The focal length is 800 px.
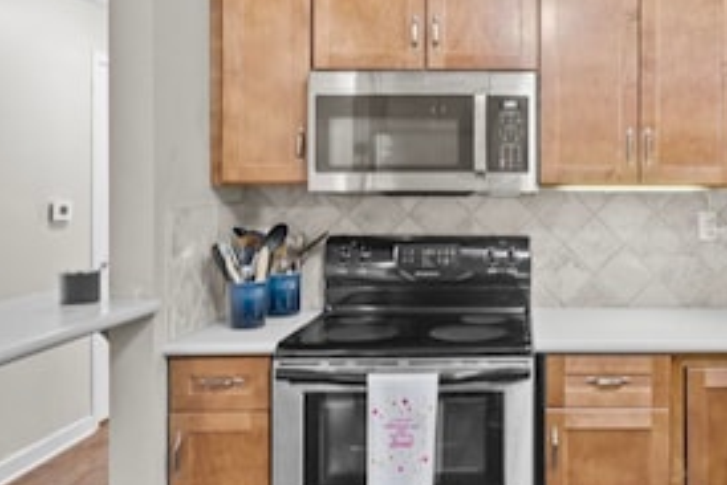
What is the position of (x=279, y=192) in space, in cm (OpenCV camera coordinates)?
(-29, -20, 319)

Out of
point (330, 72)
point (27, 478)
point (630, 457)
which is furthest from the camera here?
point (27, 478)

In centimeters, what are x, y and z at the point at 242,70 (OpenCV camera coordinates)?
(-39, -60, 287)

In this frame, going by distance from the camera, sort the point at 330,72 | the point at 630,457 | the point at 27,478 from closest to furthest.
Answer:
the point at 630,457 → the point at 330,72 → the point at 27,478

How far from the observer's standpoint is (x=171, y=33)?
2616 mm

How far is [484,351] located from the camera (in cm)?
241

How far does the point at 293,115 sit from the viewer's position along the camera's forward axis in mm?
2848

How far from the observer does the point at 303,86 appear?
2.83 meters

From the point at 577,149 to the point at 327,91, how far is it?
0.88 m

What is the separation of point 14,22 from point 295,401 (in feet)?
9.33

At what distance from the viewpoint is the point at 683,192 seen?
287cm

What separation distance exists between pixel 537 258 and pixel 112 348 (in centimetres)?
146

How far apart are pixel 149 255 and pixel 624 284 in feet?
5.46

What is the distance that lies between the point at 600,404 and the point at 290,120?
142 cm

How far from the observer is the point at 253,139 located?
2.89 m

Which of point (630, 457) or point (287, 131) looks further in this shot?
point (287, 131)

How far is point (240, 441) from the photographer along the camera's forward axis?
259 cm

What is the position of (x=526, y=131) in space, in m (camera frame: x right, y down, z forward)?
(0.56, -0.38, 2.66)

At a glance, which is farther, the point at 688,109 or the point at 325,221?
the point at 325,221

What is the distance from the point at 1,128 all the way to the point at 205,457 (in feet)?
7.84

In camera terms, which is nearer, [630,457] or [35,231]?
[630,457]

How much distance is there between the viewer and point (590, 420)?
2388 millimetres

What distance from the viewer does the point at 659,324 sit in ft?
8.55
